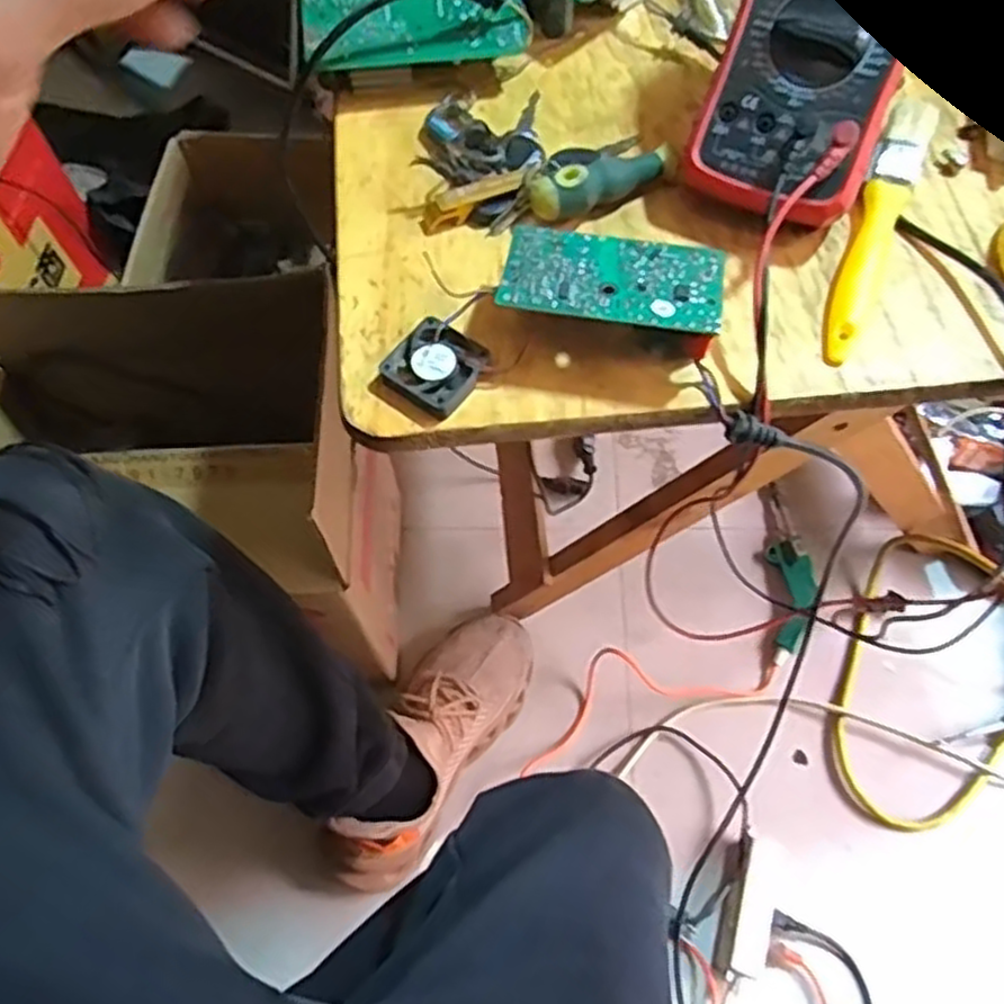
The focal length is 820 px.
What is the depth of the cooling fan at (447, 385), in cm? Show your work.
Edge pixels: (399, 343), (471, 392)
Real size parallel to the image plane ≈ 4.1 cm
Size in the image = √((471 − 399)² + (392 − 343)²) = 87 px
Distance = focal length × real size ÷ size in the image = 820 × 4.1 ÷ 87 = 38.6 cm
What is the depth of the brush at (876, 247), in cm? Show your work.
Edge pixels: (920, 100), (828, 365)
Real size parallel to the image plane ≈ 14.3 cm
Size in the image = √((920 − 828)² + (365 − 100)²) = 281 px
Distance = focal length × real size ÷ size in the image = 820 × 14.3 ÷ 281 = 41.7 cm
